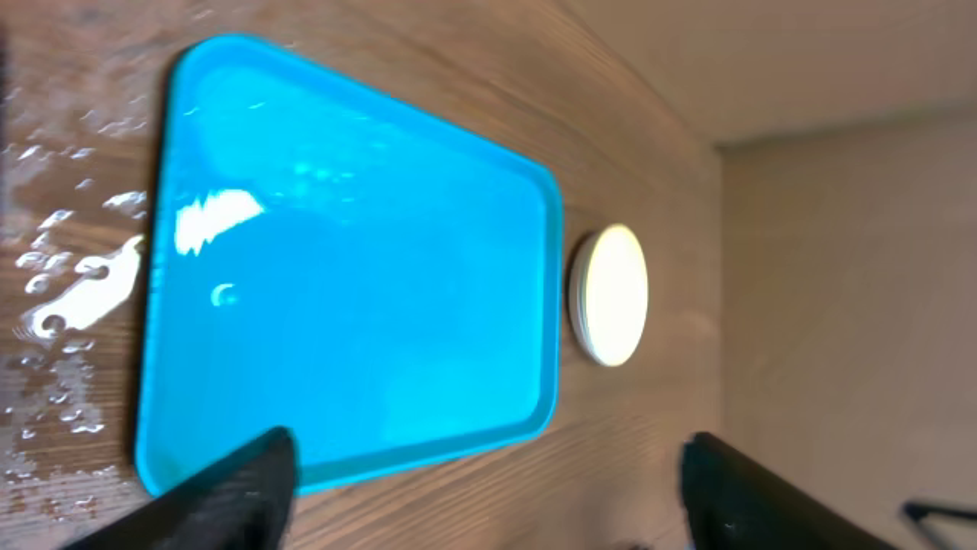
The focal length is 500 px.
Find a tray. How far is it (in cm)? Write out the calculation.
Location: (354, 307)
Endpoints: (340, 483), (373, 90)
Apparent span = √((373 − 340)² + (483 − 90)²) = 394 px
True span ≈ 30.4 cm
Depth = focal length × true span ÷ apparent span = 500 × 30.4 ÷ 394 = 38.6 cm
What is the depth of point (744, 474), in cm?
7.4
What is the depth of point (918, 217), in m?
0.88
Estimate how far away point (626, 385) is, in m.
0.74
